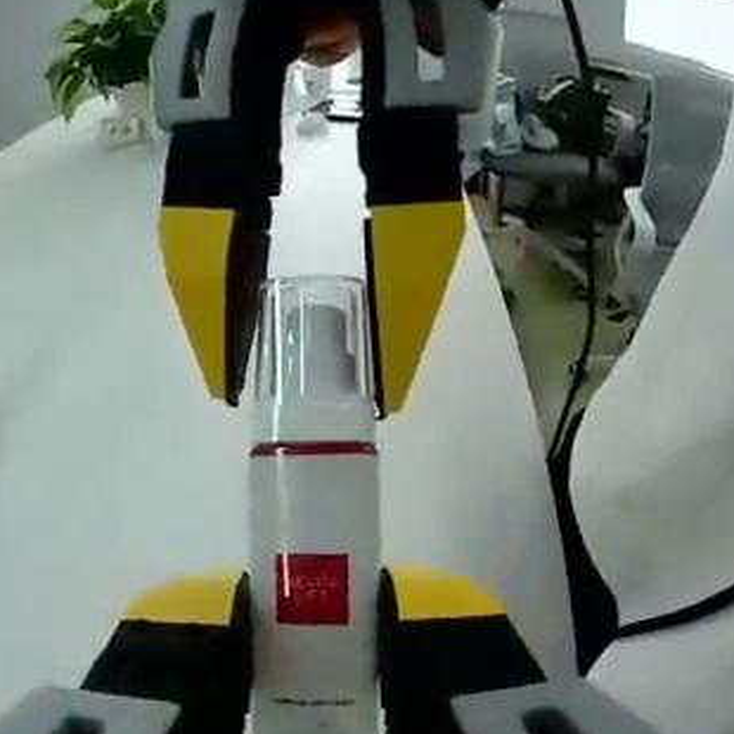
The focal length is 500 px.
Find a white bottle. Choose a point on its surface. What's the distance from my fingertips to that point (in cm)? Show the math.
Where the fingertips would meet: pixel (293, 535), depth ≈ 12.4 cm
White bottle: pixel (311, 607), depth ≈ 9.0 cm
Ahead = object depth - fingertip depth = 9.0 - 12.4 = -3.4 cm
Right of the fingertips ≈ 0.4 cm
Down from the fingertips ≈ 0.2 cm
Distance = √(ahead² + right² + down²) = √((-3.4)² + 0.4² + 0.2²) = 3.4 cm
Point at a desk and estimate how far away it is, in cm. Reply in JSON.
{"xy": [91, 429], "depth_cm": 35.0}
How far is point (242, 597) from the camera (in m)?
0.09
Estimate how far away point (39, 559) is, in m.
0.27
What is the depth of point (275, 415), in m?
0.11
